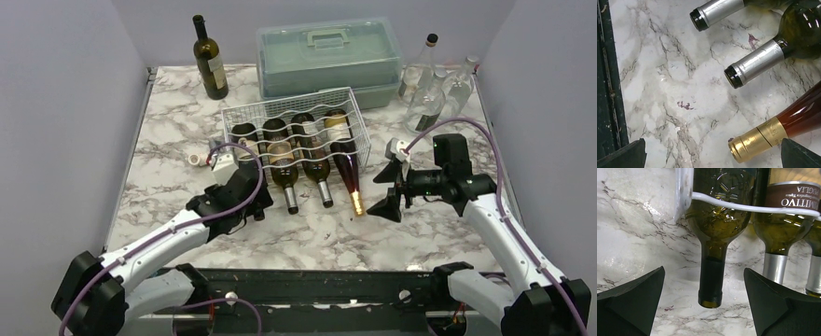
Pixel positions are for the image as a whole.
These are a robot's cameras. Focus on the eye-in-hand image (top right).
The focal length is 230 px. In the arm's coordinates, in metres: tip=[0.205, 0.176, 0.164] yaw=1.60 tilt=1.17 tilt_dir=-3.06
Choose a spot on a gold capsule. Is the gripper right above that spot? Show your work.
Gold capsule: pixel (760, 140)
Spot straight below the gripper: (734, 164)
Offset right in the picture ≈ 0.033 m
Offset up in the picture ≈ 0.021 m
Picture right, in the arm's axes = (cos(yaw), sin(yaw)) = (cos(1.60), sin(1.60)) = (-0.029, 1.000)
Picture up, in the arm's axes = (-sin(yaw), cos(yaw)) = (-1.000, -0.029)
Move = offset right * picture right + offset up * picture up = 0.033 * (-0.029, 1.000) + 0.021 * (-1.000, -0.029) = (-0.022, 0.032) m
New position = tip + move = (0.205, 0.176) + (-0.022, 0.032) = (0.183, 0.208) m
Distance to move = sqrt((-0.022)^2 + 0.032^2) = 0.039 m
Lined up (within 0.02 m)? 0.039 >= 0.02, so no
